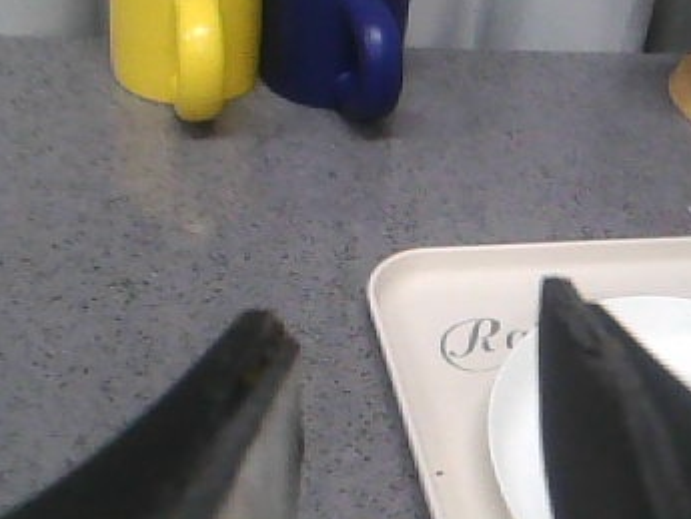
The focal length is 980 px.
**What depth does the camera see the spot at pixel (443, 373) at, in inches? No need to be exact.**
16 in.

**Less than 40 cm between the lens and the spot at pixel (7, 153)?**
No.

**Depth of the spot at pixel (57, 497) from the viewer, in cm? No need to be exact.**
8 cm.

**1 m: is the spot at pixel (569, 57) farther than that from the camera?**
No.

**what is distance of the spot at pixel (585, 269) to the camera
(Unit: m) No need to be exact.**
0.47 m.

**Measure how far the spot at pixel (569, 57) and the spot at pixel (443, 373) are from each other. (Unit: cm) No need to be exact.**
35 cm.

